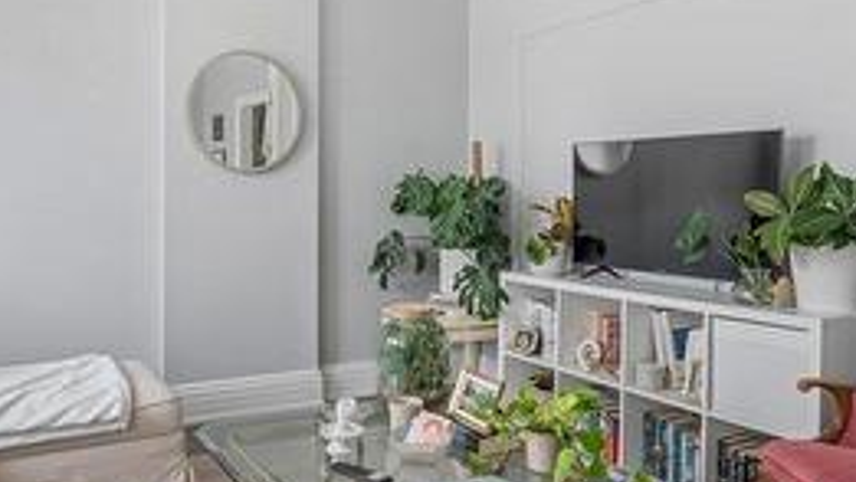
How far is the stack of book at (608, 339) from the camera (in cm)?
296.7
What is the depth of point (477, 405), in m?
2.090
